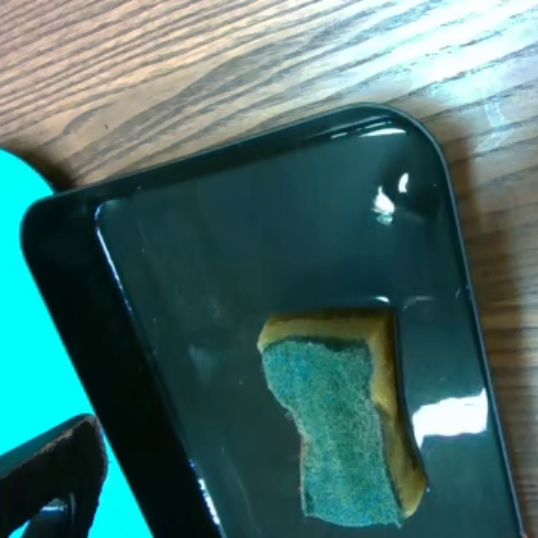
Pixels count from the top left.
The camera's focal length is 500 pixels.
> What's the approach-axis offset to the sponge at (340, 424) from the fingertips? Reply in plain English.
Counting only the direction the gripper points, the sponge at (340, 424) is ahead of the jaw tips by 84 millimetres.
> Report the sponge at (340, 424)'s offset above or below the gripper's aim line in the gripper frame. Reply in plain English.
The gripper's vertical error to the sponge at (340, 424), expressed in its own frame, is 73 millimetres down.
